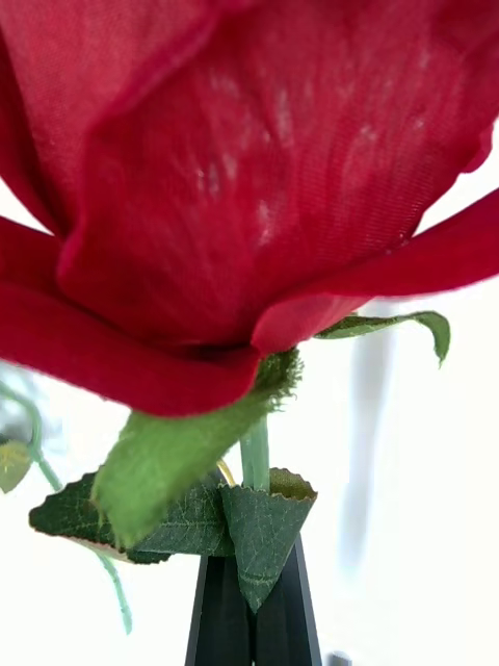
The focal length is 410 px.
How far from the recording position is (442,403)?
0.787ft

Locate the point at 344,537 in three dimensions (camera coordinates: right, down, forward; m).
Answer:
(0.066, 0.134, 0.269)

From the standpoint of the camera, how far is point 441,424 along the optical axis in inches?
9.59

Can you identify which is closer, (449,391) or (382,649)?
(449,391)

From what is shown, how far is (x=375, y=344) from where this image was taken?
0.768ft

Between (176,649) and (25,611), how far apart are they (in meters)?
0.12

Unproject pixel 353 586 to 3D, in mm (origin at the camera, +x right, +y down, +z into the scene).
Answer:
(75, 173, 278)

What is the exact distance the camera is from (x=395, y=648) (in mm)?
291

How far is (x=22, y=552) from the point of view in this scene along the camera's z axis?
11.20 inches

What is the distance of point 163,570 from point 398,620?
6.65 inches

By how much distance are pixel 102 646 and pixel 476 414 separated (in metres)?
0.31

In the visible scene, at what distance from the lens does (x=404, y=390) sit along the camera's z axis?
0.24m

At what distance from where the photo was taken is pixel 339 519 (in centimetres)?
26.5

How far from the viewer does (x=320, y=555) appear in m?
0.27

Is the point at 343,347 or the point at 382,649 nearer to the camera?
the point at 343,347

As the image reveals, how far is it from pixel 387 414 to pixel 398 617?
0.16m

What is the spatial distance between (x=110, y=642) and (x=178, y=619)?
0.190 ft

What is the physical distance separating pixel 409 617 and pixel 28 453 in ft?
0.93

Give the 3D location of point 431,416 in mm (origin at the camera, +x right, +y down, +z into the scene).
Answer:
(112, 49, 243)

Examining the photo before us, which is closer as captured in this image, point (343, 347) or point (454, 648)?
point (343, 347)

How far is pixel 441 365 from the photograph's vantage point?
0.767ft
